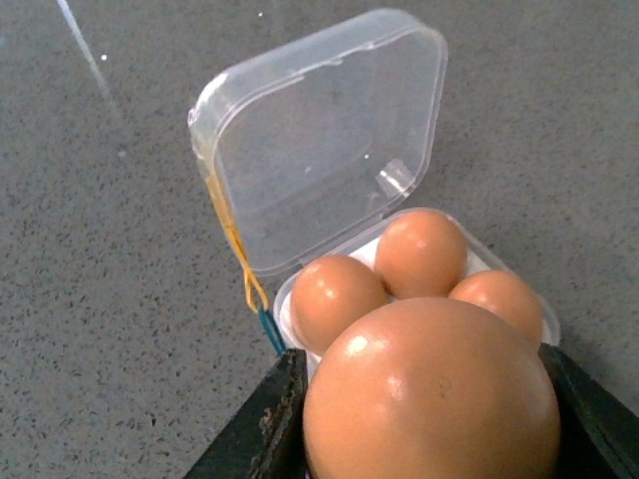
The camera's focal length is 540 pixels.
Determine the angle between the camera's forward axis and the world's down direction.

41°

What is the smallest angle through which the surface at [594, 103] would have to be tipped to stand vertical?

90°

